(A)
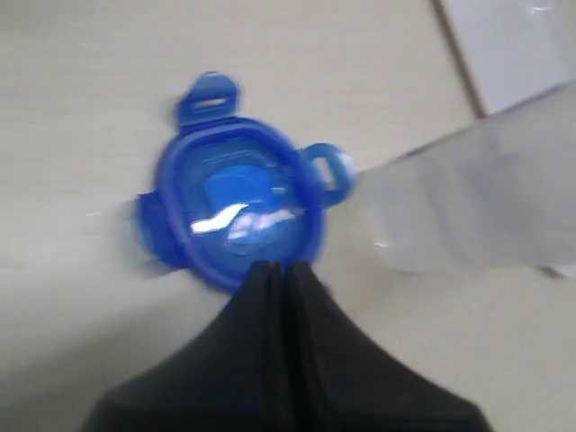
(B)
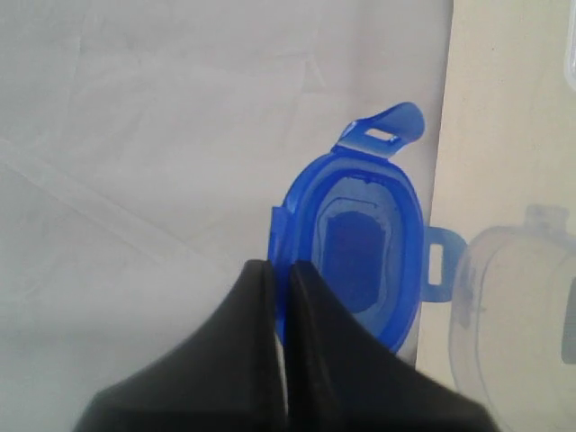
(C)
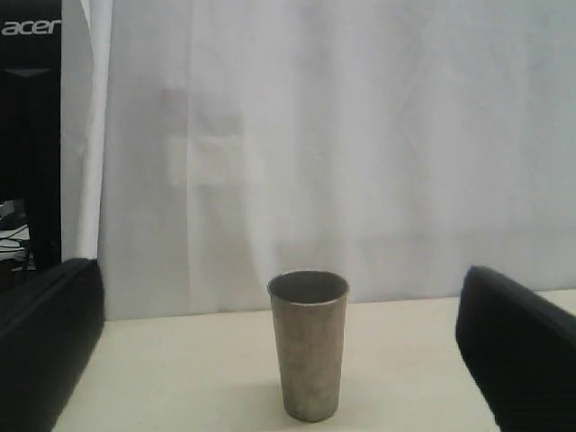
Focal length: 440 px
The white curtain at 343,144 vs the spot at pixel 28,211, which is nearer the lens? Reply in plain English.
Between the white curtain at 343,144 and the spot at pixel 28,211, the lens is nearest to the white curtain at 343,144.
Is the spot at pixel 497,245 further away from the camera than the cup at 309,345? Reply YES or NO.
YES.
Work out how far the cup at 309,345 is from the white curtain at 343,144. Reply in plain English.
The distance separating the cup at 309,345 and the white curtain at 343,144 is roughly 0.336m.
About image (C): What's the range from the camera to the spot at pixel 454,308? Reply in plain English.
The range from the camera to the spot at pixel 454,308 is 0.723m.
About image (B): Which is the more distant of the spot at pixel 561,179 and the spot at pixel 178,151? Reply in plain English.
Looking at the spot at pixel 561,179 and the spot at pixel 178,151, the one further back is the spot at pixel 178,151.
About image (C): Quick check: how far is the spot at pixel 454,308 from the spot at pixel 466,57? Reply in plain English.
A string stretched from the spot at pixel 454,308 to the spot at pixel 466,57 would measure 0.394m.
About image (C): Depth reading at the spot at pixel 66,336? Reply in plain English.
The spot at pixel 66,336 appears at a camera distance of 0.089m.
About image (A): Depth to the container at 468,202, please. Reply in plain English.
Relative to the camera, the container at 468,202 sits at a depth of 0.201m.
